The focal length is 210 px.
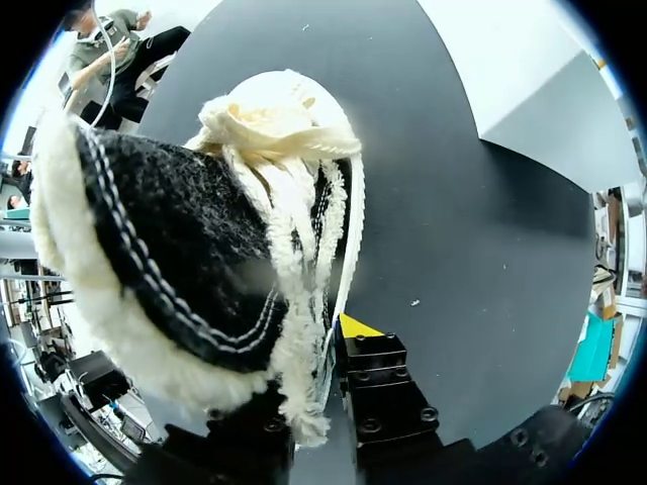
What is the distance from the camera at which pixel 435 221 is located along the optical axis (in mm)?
137

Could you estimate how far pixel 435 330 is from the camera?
13.4 centimetres

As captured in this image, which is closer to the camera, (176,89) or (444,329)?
(444,329)

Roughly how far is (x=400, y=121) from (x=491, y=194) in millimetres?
96

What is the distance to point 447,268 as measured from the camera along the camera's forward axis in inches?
5.32

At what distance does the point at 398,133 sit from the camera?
0.140 metres

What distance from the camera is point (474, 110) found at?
13.3 cm

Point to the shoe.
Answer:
(183, 232)

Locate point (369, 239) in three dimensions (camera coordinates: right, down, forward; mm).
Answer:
(29, 0, 139)

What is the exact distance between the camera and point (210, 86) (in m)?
0.152

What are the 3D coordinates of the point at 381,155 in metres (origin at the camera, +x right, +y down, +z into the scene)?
(0.040, -0.060, 0.140)

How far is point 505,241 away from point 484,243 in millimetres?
27

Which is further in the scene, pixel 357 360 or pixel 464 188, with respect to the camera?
pixel 464 188

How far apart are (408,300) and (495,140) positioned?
0.526 feet

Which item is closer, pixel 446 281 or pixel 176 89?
pixel 446 281

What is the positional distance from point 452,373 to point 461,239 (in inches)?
4.48

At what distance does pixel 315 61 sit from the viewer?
0.478 ft

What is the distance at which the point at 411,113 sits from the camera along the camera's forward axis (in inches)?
5.48
